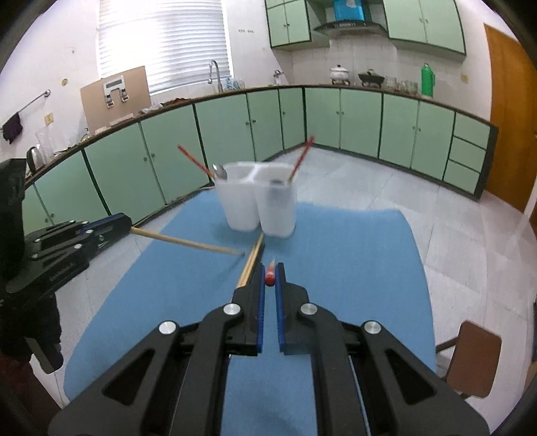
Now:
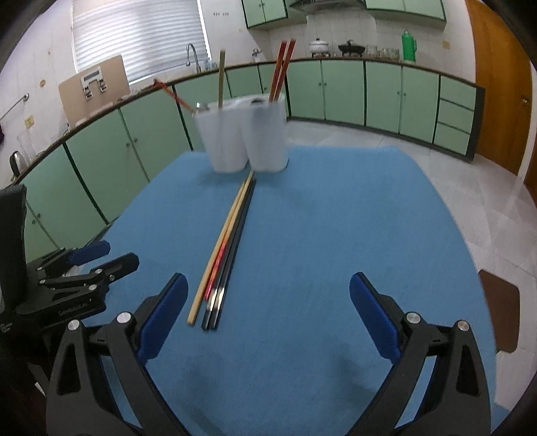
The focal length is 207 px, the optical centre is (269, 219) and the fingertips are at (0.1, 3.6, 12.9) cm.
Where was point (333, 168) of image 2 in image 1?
[333, 237]
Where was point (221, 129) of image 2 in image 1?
[237, 197]
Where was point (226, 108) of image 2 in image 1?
[243, 180]
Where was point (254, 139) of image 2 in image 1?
[267, 211]
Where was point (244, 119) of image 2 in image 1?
[260, 193]
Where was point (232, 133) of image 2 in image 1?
[247, 201]
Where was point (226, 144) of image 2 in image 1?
[241, 208]
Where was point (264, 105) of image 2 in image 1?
[280, 186]
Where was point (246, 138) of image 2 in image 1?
[260, 208]
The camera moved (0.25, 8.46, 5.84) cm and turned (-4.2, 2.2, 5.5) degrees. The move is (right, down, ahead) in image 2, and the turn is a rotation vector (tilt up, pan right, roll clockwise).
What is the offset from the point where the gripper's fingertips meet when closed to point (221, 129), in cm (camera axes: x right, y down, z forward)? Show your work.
Match in image 1: (237, 197)
Lens distortion: too large to triangulate
Depth by eye ≈ 30.9 cm
Right of the camera ≈ -7.8 cm
Down from the camera ≈ -14.7 cm
Offset = (right, down, depth) - fingertips = (-7.8, -14.7, 30.9) - (0.1, 3.6, 12.9) = (-7.9, -18.3, 18.0) cm
Would closing now pinch that exact spot? no
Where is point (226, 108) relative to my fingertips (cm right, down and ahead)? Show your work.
Match in image 1: (243, 180)
Lens distortion: too large to triangulate
Depth by eye ≈ 28.0 cm
Right of the camera ≈ -6.6 cm
Down from the camera ≈ -17.2 cm
Offset = (right, down, depth) - fingertips = (-6.6, -17.2, 28.0) - (0.1, 3.6, 12.9) = (-6.7, -20.8, 15.1) cm
Would closing now pinch that exact spot? no
